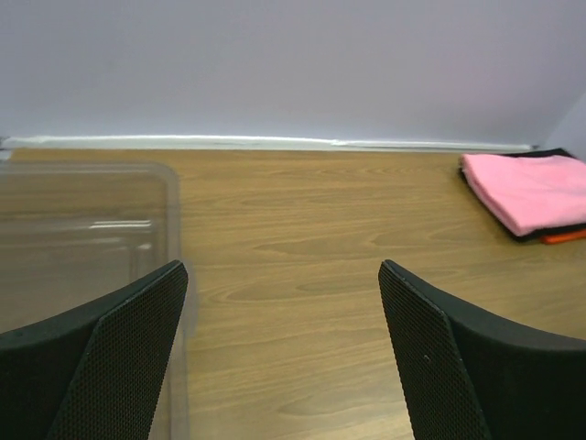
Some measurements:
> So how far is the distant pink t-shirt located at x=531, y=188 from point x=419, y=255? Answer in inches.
~10.7 in
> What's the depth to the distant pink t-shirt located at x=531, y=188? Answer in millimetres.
~650 mm
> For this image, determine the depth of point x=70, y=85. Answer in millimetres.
~565 mm
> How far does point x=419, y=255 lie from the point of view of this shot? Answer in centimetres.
~57.1 cm
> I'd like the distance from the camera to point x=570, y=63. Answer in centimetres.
~75.0 cm
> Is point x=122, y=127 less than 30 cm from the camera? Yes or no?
No
